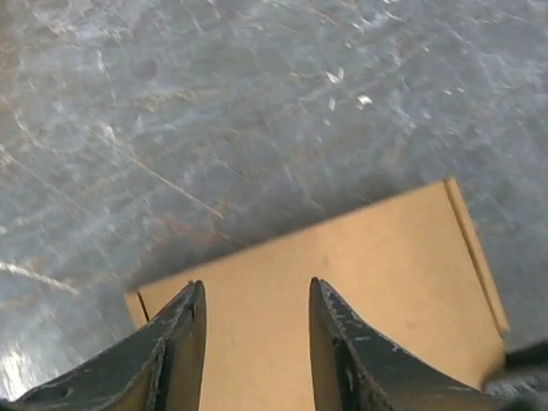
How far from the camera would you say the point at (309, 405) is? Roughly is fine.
247 millimetres
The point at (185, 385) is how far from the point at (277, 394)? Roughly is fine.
152 millimetres
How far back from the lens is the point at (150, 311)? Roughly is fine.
244 millimetres
